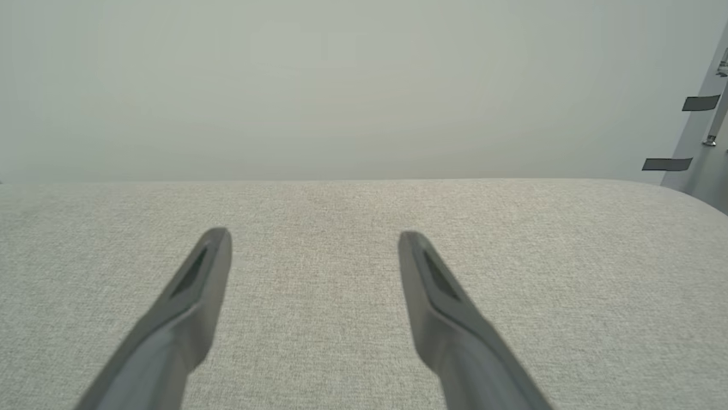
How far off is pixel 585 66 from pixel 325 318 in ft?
1.705

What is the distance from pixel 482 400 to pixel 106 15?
685 mm

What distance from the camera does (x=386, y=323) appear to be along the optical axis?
0.900 ft

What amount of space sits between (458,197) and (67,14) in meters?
0.598

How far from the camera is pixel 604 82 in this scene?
2.000 feet

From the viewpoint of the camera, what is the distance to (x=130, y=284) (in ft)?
0.953

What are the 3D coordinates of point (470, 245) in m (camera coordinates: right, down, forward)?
(0.084, 0.032, 0.353)

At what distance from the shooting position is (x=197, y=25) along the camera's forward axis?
1.837 feet

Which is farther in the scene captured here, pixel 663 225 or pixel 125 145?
pixel 125 145

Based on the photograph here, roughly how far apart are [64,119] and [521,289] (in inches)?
28.22

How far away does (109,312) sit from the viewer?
0.873ft

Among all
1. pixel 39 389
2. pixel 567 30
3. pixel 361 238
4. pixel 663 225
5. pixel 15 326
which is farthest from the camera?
pixel 567 30

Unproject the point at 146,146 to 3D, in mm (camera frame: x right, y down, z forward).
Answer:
(-363, -98, 660)

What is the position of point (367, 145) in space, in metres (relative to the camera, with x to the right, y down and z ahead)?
(0.004, -0.091, 0.657)

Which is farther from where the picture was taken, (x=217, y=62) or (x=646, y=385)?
(x=217, y=62)

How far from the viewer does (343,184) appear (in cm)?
45.3

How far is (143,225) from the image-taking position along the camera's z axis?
14.13 inches

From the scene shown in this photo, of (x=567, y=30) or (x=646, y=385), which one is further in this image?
(x=567, y=30)

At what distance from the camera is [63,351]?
0.778ft

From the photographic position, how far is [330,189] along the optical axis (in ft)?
1.436

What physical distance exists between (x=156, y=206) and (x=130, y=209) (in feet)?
0.084

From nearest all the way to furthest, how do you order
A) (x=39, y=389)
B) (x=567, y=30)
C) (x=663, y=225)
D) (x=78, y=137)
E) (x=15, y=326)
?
(x=39, y=389)
(x=15, y=326)
(x=663, y=225)
(x=567, y=30)
(x=78, y=137)

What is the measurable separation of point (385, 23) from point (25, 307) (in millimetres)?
509
